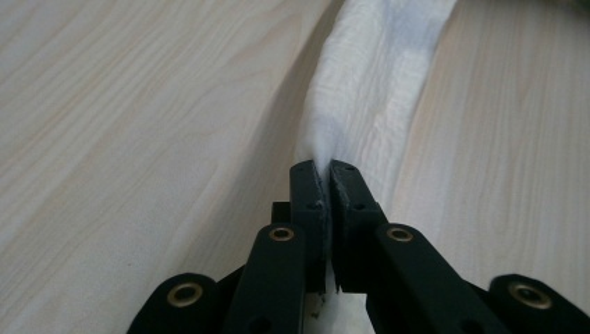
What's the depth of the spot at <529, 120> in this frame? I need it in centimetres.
21.1 cm.
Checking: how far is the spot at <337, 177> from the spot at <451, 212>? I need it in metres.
0.109 m.
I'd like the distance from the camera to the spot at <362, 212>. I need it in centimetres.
7.9 cm.
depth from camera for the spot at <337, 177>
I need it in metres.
0.098 m.
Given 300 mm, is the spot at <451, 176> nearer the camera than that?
Yep.
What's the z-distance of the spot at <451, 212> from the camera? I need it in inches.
6.8 in.
